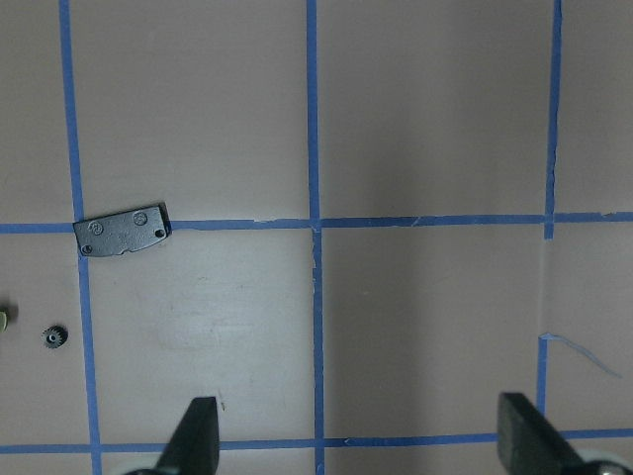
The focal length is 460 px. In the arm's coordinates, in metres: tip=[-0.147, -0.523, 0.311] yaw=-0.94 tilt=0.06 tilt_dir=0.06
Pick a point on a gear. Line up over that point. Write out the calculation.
Gear: at (55, 335)
Spot straight below the gripper: (324, 274)
Gap right in the picture ≈ -0.276 m
Gap up in the picture ≈ -0.056 m
Picture right, in the arm's axes = (cos(yaw), sin(yaw)) = (cos(-0.94), sin(-0.94)) = (0.590, -0.808)
Picture up, in the arm's axes = (-sin(yaw), cos(yaw)) = (0.808, 0.590)
Move = gap right · picture right + gap up · picture up = -0.276 · (0.590, -0.808) + (-0.056) · (0.808, 0.590) = (-0.208, 0.190) m
New position = tip + move = (-0.147, -0.523) + (-0.208, 0.190) = (-0.355, -0.333) m
Length of the move = √((-0.208)² + 0.190²) = 0.282 m
Lined up already (within 0.02 m)? 0.282 ≥ 0.02, so no
